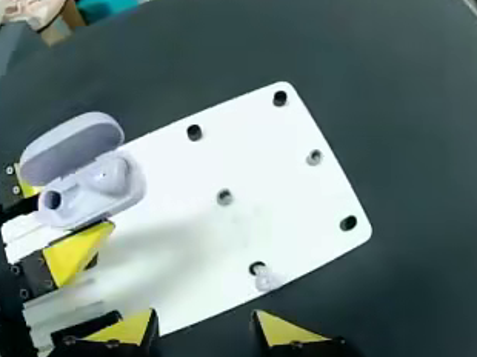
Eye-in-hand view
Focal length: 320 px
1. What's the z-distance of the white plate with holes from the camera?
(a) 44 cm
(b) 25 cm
b
